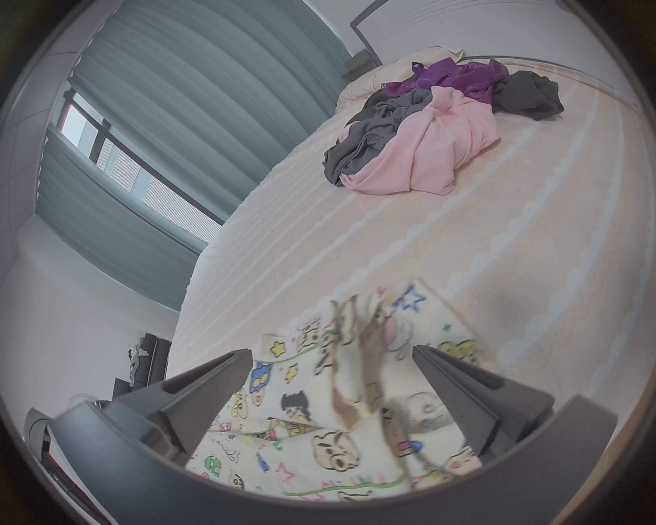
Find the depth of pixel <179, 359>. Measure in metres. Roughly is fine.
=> Approx. 0.52 m.
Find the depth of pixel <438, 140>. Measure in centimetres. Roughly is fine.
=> Approx. 17 cm.
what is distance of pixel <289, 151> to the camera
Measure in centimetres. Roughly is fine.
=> Approx. 127 cm.
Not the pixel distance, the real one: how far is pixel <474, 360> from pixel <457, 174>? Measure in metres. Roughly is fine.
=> Approx. 0.22 m.
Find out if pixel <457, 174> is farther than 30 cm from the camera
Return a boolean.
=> False
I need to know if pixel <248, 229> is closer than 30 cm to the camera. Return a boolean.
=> False
